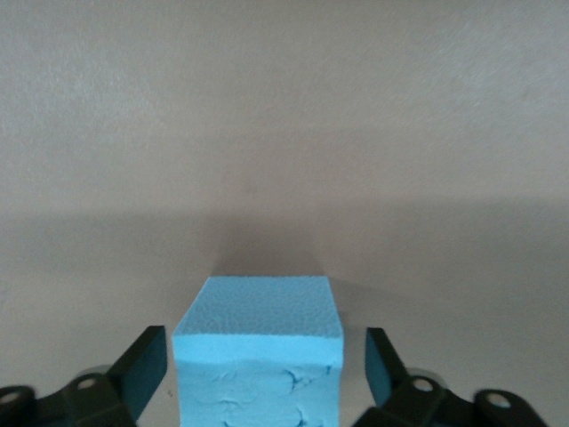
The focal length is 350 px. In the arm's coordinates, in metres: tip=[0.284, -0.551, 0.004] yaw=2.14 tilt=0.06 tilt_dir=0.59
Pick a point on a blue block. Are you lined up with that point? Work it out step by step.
Blue block: pixel (260, 340)
Spot straight below the gripper: (265, 347)
Gap right in the image ≈ 0.002 m
Gap up in the image ≈ 0.029 m
Image right, in the arm's axes = (cos(yaw), sin(yaw)) = (cos(2.14), sin(2.14)) = (-0.539, 0.842)
Image up, in the arm's axes = (-sin(yaw), cos(yaw)) = (-0.842, -0.539)
Move = gap right × image right + gap up × image up = 0.002 × (-0.539, 0.842) + 0.029 × (-0.842, -0.539) = (-0.025, -0.014) m
Goal = tip + move = (0.284, -0.551) + (-0.025, -0.014) = (0.259, -0.565) m
Length of the move = √((-0.025)² + (-0.014)²) = 0.029 m
Lined up (within 0.02 m)? 0.029 ≥ 0.02, so no
